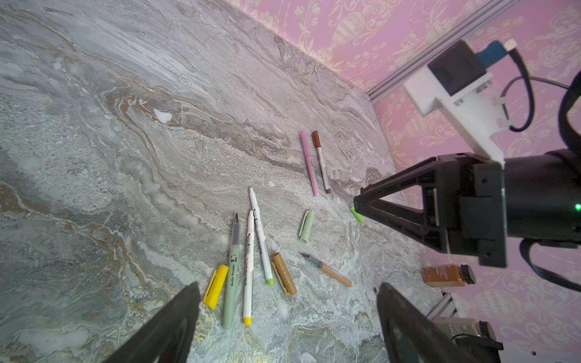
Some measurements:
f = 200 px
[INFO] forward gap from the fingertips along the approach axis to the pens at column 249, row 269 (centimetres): 12.1
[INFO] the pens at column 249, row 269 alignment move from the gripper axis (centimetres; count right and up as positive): -4.7, -12.5
